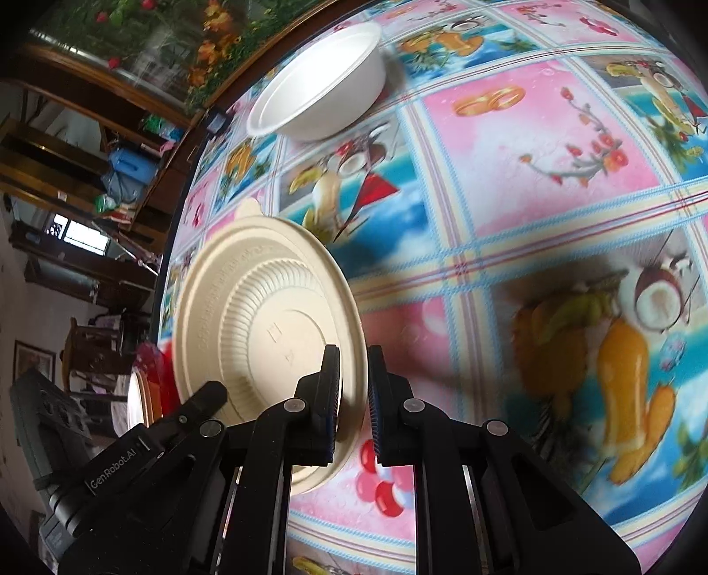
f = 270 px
Query: depth of the surface at (484, 420)
(in m) Number only.
Result: 0.096
Query: How much larger is the depth of the surface at (150, 404) than that of the surface at (313, 324) in m? Number only.
Result: 0.052
Query: Checking: how far is the surface at (540, 339) from my camera right now in m? Number only.
Result: 0.092
Query: Estimate how far from the lens the surface at (445, 277) is. (in m) Number only.
Result: 0.125
Query: For this image, determine the depth of the surface at (225, 125). (in m) Number only.
Result: 0.436
Query: Depth reading at the surface at (480, 143) in m? Number only.
Result: 0.129
Query: Q: distance between the surface at (225, 125) and the surface at (313, 324) in m? Number only.
Result: 0.510
